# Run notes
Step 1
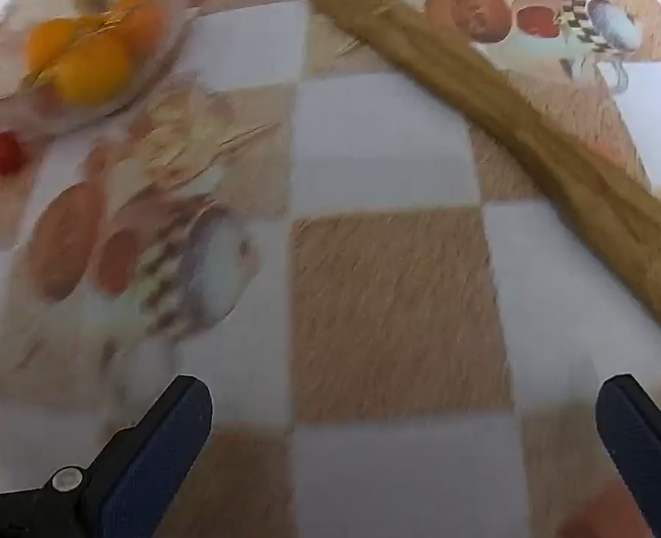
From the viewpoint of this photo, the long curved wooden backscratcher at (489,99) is 14 cm away.
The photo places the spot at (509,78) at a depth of 16 cm.
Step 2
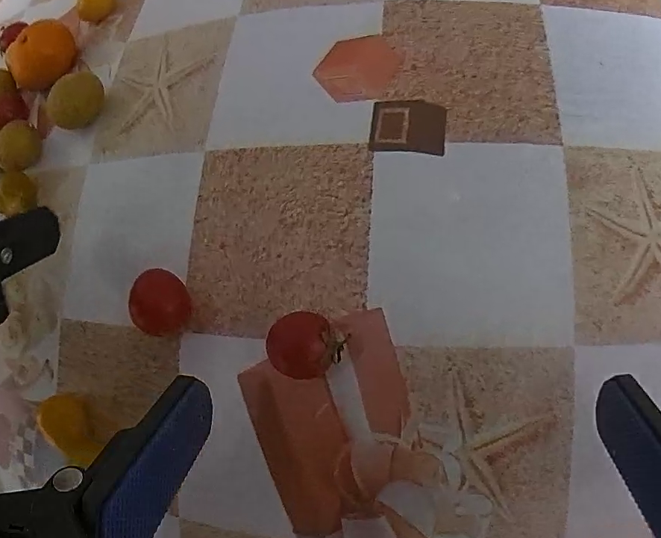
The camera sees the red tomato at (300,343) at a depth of 13 cm.
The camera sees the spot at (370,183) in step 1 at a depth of 15 cm.
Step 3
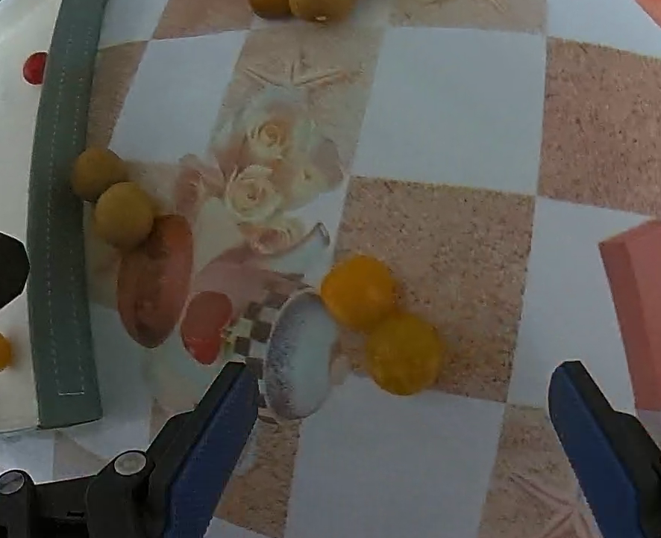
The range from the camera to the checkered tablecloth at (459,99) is 15 cm.
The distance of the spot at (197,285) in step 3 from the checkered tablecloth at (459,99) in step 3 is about 12 cm.
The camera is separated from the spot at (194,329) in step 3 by 17 cm.
